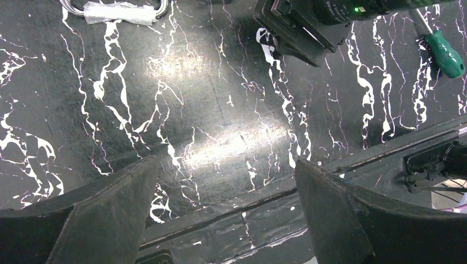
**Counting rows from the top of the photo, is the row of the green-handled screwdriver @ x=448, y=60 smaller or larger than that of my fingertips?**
Smaller.

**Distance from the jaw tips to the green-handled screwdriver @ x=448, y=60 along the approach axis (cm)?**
~25.3 cm.

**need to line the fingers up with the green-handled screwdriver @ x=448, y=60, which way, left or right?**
Right.

